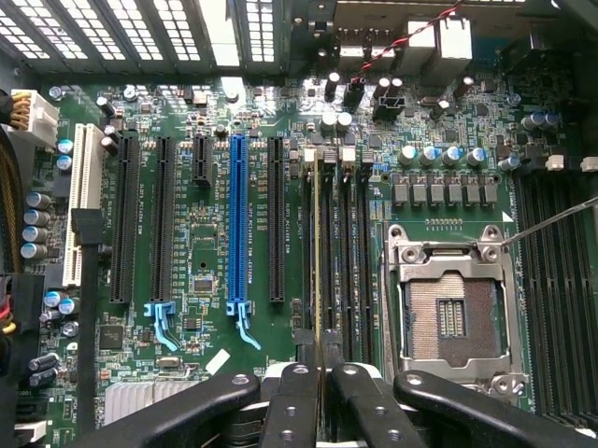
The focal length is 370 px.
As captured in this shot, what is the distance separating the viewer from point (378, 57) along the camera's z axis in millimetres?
191

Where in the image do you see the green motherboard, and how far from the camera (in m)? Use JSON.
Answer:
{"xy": [206, 309], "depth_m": 0.197}

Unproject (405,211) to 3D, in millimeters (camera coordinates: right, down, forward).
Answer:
(62, -10, 210)

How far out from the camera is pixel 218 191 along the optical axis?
0.207 meters

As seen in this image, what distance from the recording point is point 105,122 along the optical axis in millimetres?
209

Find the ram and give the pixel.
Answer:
(317,253)

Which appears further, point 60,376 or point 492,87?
point 492,87

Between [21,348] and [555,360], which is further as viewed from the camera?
[555,360]

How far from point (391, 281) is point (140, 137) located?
0.535 ft

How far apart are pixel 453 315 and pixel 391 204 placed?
0.070 metres

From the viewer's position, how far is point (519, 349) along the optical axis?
200 mm

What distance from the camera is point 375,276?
20.3cm

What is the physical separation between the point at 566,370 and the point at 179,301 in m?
0.213

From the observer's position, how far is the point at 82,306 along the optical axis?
0.185m

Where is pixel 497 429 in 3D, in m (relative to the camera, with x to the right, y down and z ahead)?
(0.046, 0.047, 0.084)

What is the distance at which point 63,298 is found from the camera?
188 mm

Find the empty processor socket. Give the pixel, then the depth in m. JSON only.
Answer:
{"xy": [450, 313], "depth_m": 0.199}

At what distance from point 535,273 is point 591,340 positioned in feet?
0.152

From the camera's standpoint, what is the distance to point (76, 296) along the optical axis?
192 mm

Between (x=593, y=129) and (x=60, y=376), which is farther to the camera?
(x=593, y=129)
